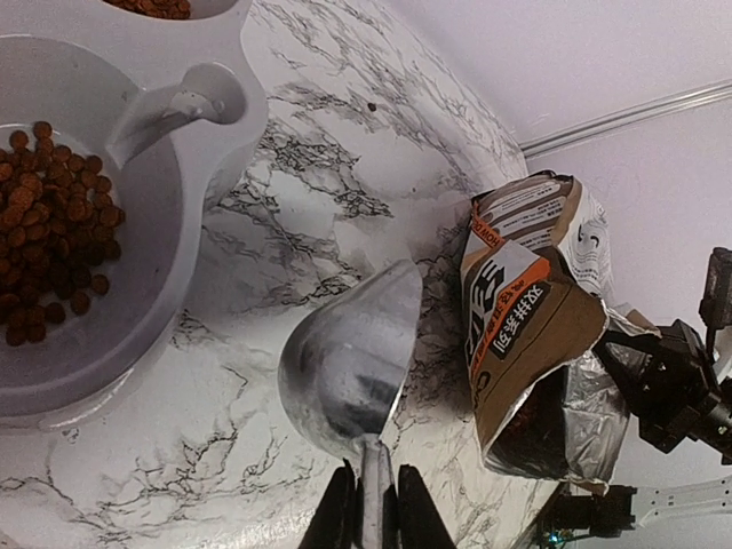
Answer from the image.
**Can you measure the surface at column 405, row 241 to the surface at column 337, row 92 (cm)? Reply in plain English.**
14.4 cm

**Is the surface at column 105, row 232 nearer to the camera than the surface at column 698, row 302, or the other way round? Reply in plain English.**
The surface at column 105, row 232.

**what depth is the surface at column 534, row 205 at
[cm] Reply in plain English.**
I'd estimate 33.6 cm.

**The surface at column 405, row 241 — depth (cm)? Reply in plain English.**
It's about 33.3 cm away.

